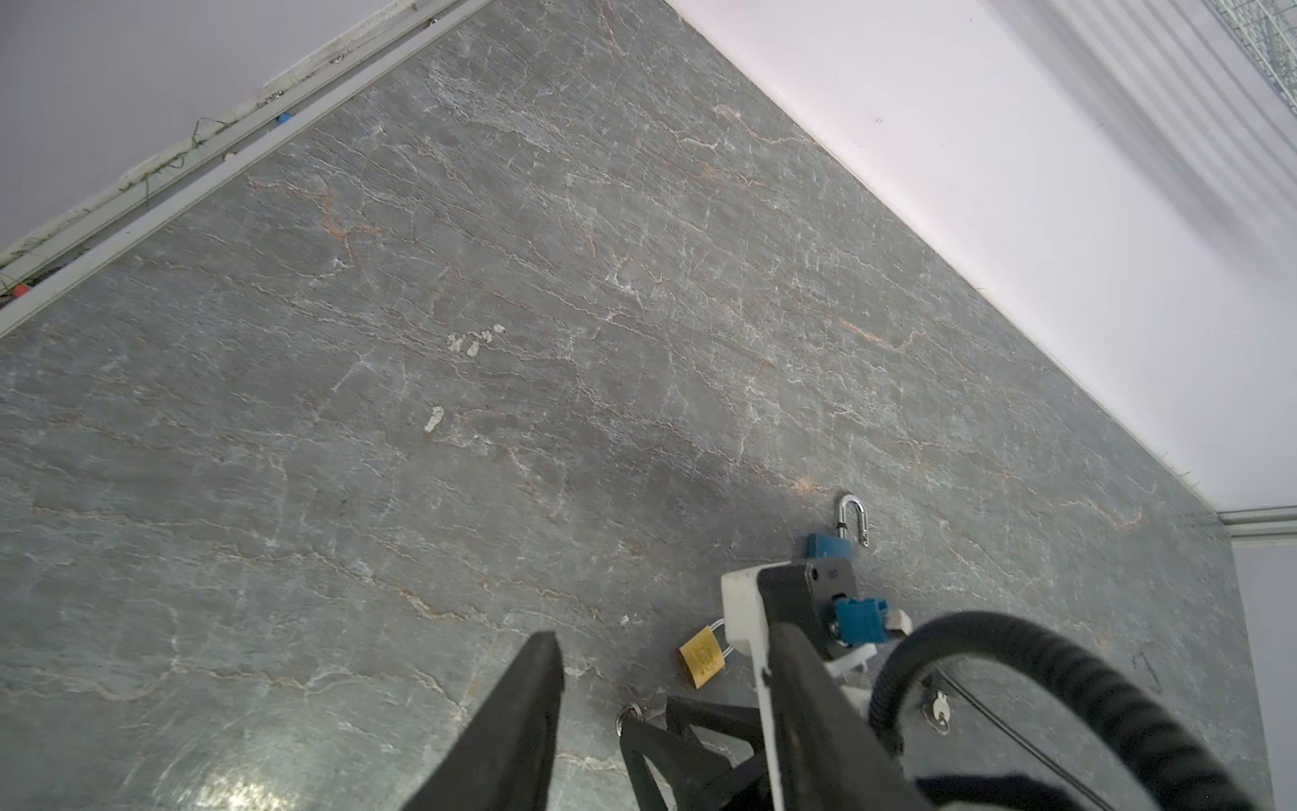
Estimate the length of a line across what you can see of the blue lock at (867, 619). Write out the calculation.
Real size ≈ 1.8 cm
Endpoints: (837, 623), (886, 618)
Size in the image = √((886 − 837)² + (623 − 618)²) = 49 px
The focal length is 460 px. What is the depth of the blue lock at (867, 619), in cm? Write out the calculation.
Distance = focal length × real size / size in the image = 460 × 1.8 / 49 = 16.9 cm
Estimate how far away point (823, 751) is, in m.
0.07
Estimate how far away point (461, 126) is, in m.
0.34
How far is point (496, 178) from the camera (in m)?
0.34
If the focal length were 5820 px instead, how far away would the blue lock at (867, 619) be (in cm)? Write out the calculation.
Distance = focal length × real size / size in the image = 5820 × 1.8 / 49 = 213.8 cm
